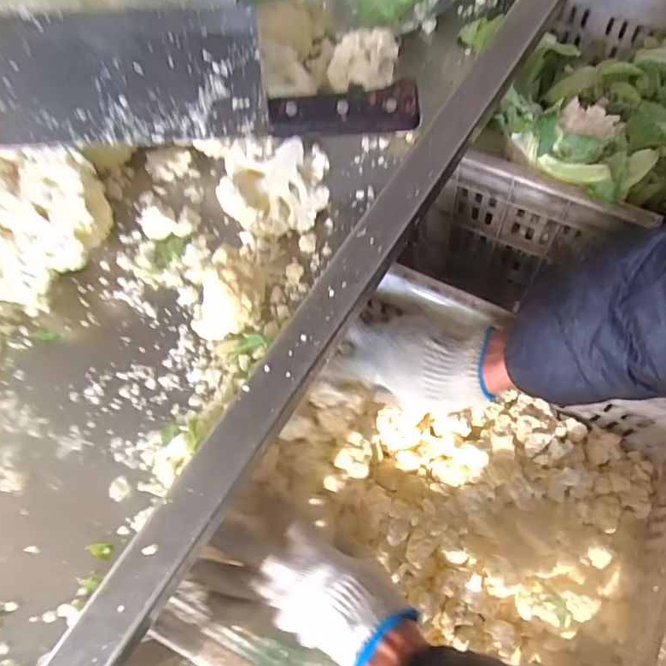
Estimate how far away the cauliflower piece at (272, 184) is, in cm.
34.8
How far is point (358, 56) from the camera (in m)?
0.373
